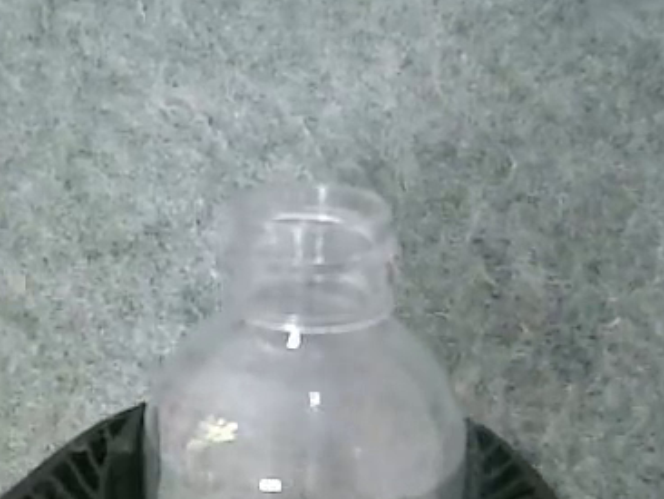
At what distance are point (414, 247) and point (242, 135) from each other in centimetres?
5.3

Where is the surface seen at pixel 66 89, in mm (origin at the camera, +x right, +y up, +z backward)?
(-70, 42, -215)

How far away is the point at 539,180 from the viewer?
216 millimetres

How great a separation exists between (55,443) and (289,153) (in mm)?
94

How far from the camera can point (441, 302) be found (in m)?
0.207

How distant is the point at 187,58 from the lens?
218 mm

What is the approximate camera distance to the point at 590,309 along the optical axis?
209 mm

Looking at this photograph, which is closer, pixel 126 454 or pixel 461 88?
pixel 126 454

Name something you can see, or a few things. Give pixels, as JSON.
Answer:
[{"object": "open bottle", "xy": [305, 287]}]

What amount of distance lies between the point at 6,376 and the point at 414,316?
0.103 meters

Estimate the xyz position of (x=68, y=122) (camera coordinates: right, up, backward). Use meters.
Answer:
(-0.069, 0.034, -0.213)

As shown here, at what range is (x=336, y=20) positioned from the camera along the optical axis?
22.3 centimetres

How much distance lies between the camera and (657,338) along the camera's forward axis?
0.209 metres

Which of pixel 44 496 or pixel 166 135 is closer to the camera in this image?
pixel 44 496

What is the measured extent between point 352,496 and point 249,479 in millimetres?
16

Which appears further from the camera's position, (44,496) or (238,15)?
(238,15)

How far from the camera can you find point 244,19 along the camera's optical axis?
222 millimetres

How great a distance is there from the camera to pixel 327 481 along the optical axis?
120 mm
